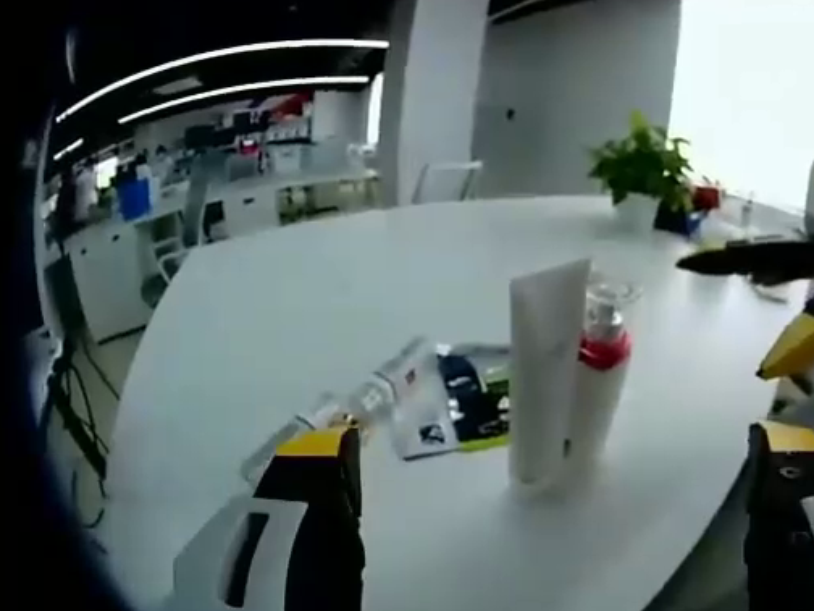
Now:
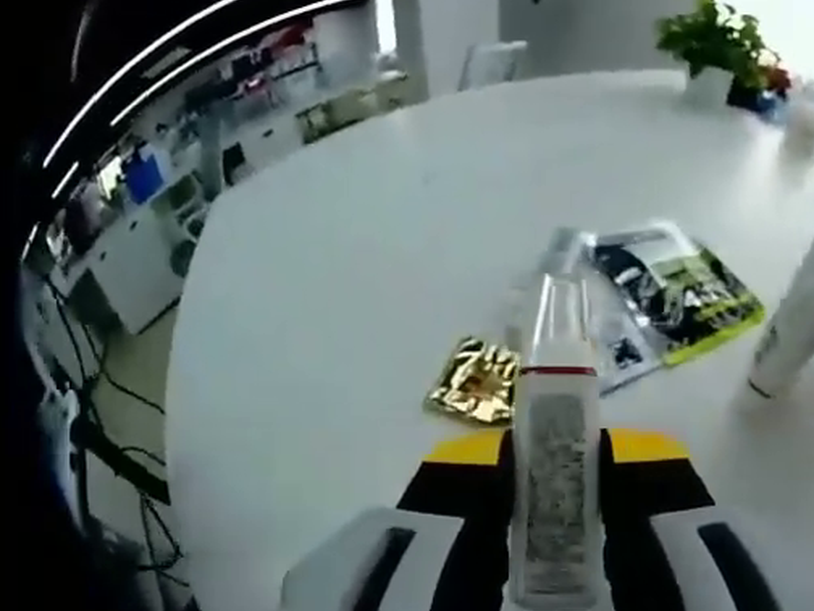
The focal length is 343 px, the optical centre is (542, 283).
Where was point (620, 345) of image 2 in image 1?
[429, 428]
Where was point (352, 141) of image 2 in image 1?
[307, 235]
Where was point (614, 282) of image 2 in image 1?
[447, 384]
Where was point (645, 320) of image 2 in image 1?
[458, 415]
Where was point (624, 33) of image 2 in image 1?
[585, 155]
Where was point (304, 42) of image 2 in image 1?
[302, 115]
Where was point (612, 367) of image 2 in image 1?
[417, 442]
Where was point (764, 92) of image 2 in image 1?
[691, 215]
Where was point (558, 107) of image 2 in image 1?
[484, 231]
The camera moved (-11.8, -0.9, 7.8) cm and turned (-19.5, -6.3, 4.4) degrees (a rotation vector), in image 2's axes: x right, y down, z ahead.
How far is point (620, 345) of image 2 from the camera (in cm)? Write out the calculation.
Same point in image 1: (429, 428)
Lens distortion: too large to triangulate
Estimated depth ~ 24.1 cm
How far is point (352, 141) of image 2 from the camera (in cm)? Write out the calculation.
Same point in image 1: (307, 235)
Lens distortion: too large to triangulate
Estimated depth ~ 66.9 cm
